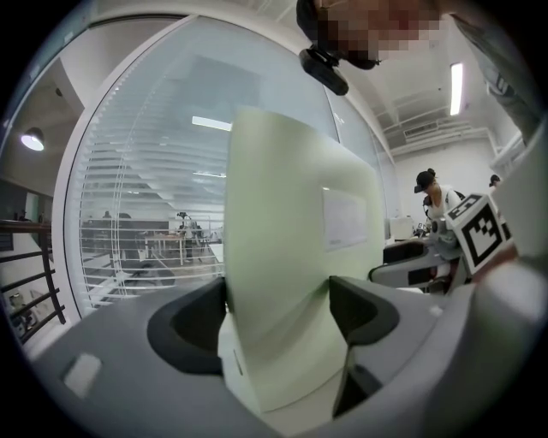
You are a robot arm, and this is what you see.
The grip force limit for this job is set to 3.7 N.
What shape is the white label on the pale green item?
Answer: The label is roughly rectangular.
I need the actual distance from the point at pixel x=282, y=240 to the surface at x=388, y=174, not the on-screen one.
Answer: 97.1 in
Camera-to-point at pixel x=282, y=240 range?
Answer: 3.9 in
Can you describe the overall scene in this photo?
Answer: A gripper's grey jaws with dark pads are around a pale green sheet or folder in a bright indoor workspace. Behind it is a large glass partition with white blinds, and a person wearing a dark headset leans in from the top. Another person with dark headgear is further back on the right, near a black and white square marker.
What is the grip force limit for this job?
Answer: 3.7 N
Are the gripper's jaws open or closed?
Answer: The jaws are partly open, with the pale green item between them.
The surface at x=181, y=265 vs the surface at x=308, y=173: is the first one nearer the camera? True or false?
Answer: false
